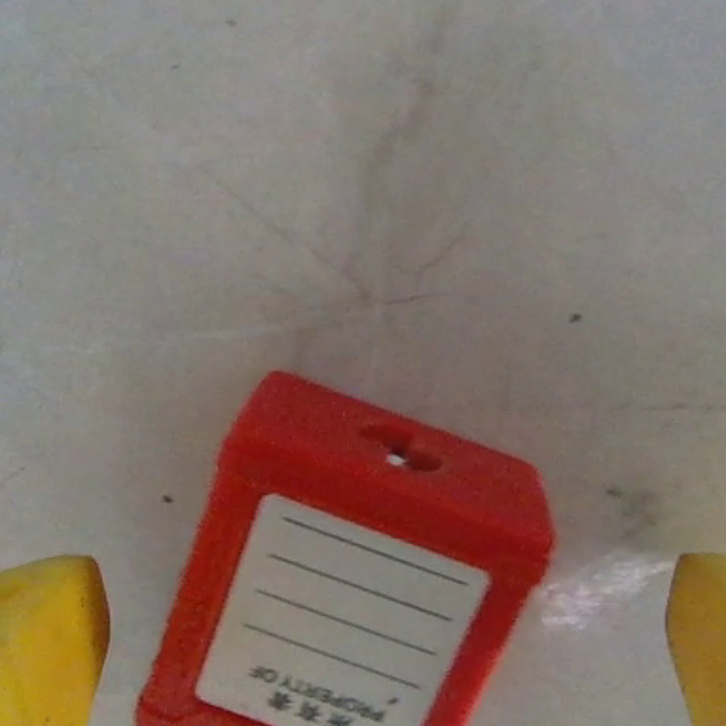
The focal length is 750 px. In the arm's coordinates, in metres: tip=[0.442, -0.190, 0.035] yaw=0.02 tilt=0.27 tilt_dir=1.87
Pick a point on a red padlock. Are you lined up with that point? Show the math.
Red padlock: at (353, 586)
Going straight down, the gripper lands at: (386, 595)
Error right in the image ≈ -0.003 m
Error up in the image ≈ 0.006 m
Image right, in the arm's axes = (cos(yaw), sin(yaw)) = (cos(0.02), sin(0.02)) = (1.000, 0.020)
Image up, in the arm's axes = (-sin(yaw), cos(yaw)) = (-0.020, 1.000)
Move = error right × image right + error up × image up = -0.003 × (1.000, 0.020) + 0.006 × (-0.020, 1.000) = (-0.003, 0.006) m
New position = tip + move = (0.442, -0.190) + (-0.003, 0.006) = (0.439, -0.184) m
Length of the move = √((-0.003)² + 0.006²) = 0.007 m
Lined up (within 0.02 m)? 0.007 < 0.02, so yes
